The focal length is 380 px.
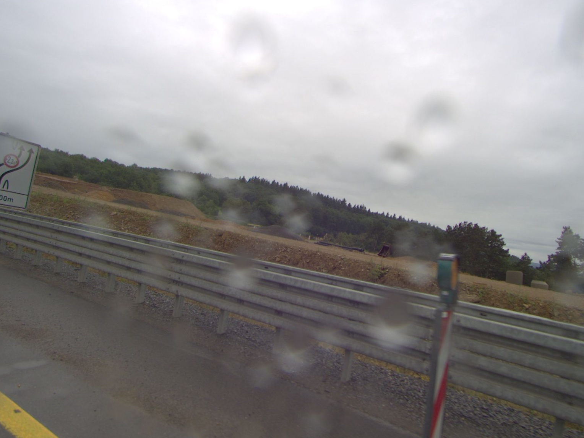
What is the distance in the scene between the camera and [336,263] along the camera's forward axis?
43.9ft

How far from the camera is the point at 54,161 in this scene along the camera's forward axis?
1252cm

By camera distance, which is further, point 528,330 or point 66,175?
point 66,175

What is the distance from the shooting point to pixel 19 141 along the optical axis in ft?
39.3

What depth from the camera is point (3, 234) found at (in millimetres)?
9745

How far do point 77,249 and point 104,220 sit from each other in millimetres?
14752

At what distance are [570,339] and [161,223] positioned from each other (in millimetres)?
17647

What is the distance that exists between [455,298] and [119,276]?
875cm

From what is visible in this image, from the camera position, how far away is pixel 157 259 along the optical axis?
243 inches

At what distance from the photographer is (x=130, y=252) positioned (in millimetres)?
6605

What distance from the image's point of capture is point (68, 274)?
8.38 m

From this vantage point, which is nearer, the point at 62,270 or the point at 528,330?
the point at 62,270

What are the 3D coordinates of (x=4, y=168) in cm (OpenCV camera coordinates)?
(-842, -140, 1171)

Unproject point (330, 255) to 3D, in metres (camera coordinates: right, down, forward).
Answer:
(1.45, 1.33, 13.99)

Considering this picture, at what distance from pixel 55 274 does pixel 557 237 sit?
85704 mm

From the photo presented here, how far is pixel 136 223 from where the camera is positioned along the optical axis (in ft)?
66.8

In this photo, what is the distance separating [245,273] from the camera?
500 centimetres

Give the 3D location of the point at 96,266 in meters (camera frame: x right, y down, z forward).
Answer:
(-3.58, 0.86, 7.18)

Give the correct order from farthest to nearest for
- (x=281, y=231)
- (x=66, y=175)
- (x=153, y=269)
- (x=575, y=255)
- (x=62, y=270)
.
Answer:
(x=575, y=255)
(x=281, y=231)
(x=66, y=175)
(x=62, y=270)
(x=153, y=269)

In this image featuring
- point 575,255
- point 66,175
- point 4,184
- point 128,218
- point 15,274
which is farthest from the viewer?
point 575,255

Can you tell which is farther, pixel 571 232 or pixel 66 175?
pixel 571 232

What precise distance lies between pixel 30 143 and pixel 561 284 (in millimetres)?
82636

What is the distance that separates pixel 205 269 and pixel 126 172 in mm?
9350
